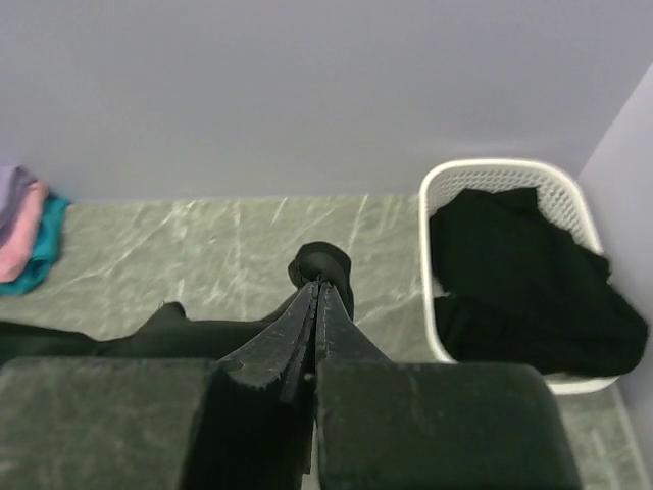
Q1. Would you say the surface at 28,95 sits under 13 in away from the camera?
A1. No

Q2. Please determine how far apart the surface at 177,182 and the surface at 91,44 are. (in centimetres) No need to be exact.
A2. 26 cm

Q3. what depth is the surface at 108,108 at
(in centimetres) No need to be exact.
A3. 60 cm

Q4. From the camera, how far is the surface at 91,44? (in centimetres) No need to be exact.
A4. 52 cm

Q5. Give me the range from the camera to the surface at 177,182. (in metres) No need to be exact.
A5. 0.73 m

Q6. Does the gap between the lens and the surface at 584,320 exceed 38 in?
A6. No

